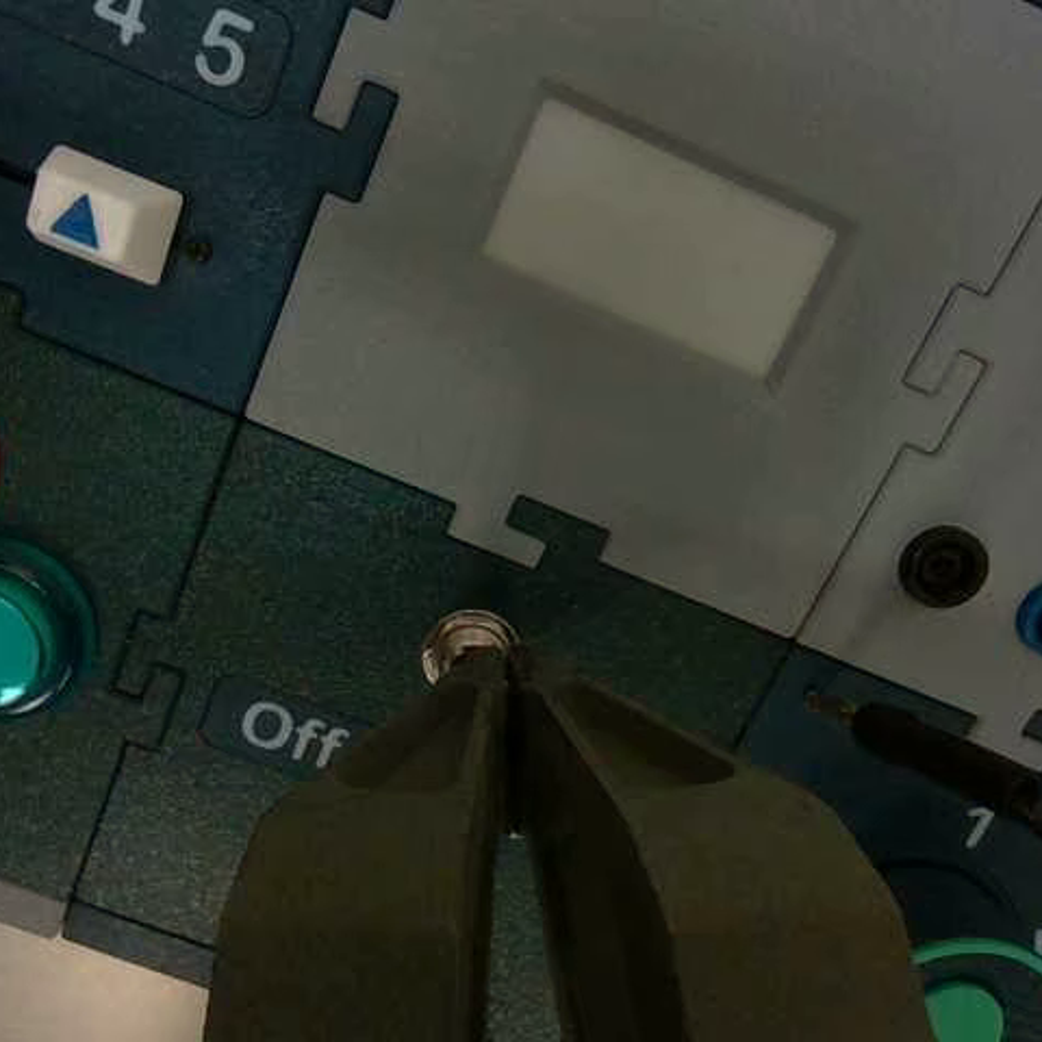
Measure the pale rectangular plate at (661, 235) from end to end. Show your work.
Actual size ≈ 5.0 cm
Opposite edges: (511, 173), (801, 307)
Size in the image = √((801 - 511)² + (307 - 173)²) = 319 px
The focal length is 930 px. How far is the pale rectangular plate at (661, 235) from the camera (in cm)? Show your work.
Distance = focal length · actual size / size in the image = 930 · 5.0 / 319 = 14.6 cm
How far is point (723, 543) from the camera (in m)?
0.156
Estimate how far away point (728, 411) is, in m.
0.150
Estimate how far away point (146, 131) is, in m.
0.138
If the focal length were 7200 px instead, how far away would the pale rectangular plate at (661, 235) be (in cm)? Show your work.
Distance = focal length · actual size / size in the image = 7200 · 5.0 / 319 = 112.9 cm
